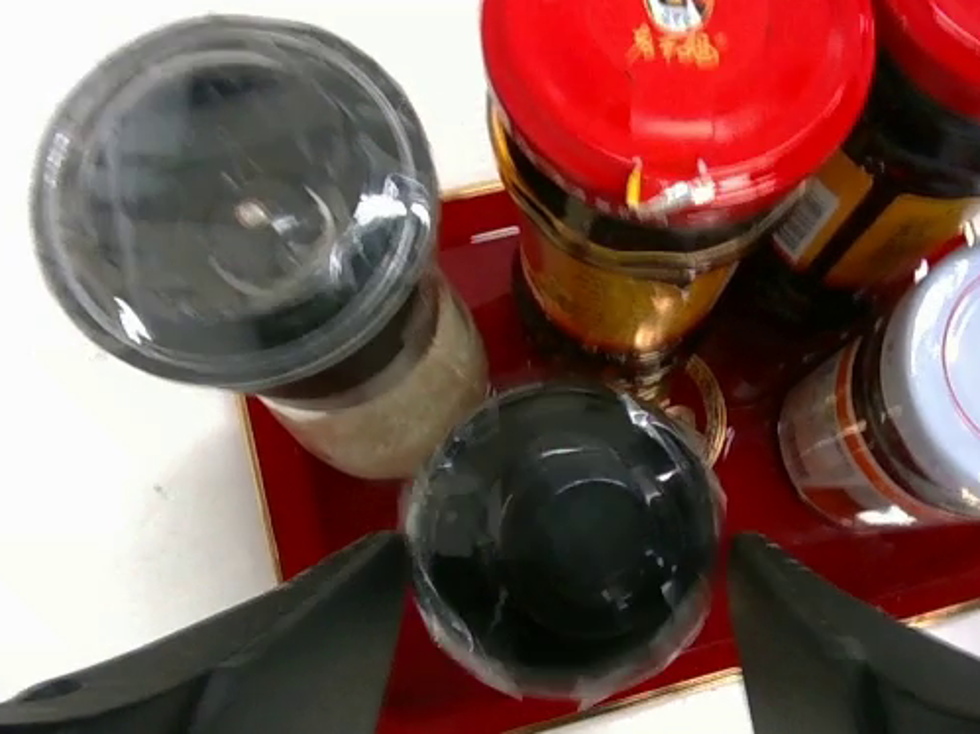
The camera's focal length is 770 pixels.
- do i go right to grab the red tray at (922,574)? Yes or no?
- yes
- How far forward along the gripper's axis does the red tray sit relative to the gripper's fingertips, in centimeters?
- approx. 4.9 centimetres
